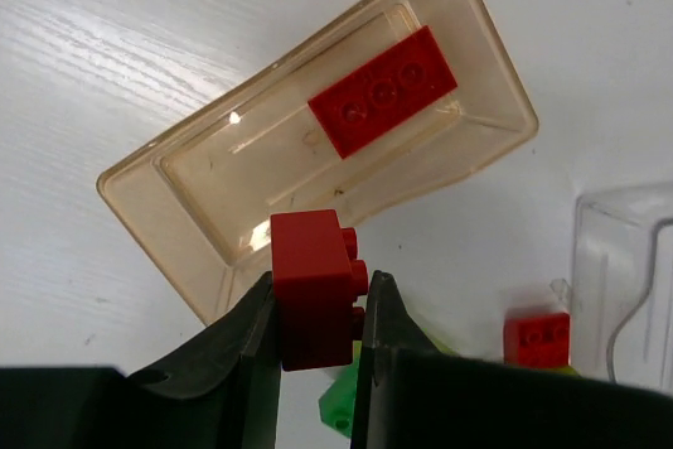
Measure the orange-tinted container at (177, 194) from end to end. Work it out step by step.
Actual span ≈ 21.3 cm
Edges: (155, 262), (498, 34)
Apparent span = √((498 − 155)² + (262 − 34)²) = 412 px
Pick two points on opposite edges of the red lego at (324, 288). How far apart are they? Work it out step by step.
Actual span ≈ 2.6 cm
Edges: (274, 293), (368, 285)
Apparent span = √((368 − 274)² + (293 − 285)²) = 94 px
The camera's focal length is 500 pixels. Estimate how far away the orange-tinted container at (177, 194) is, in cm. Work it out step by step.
Distance from the camera = focal length × actual span ÷ apparent span = 500 × 21.3 ÷ 412 = 25.8 cm
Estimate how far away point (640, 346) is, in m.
0.311
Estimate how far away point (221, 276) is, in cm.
27.0
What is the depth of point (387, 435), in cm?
3.2
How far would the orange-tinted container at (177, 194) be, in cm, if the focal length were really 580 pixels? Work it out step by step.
Distance from the camera = focal length × actual span ÷ apparent span = 580 × 21.3 ÷ 412 = 30.0 cm
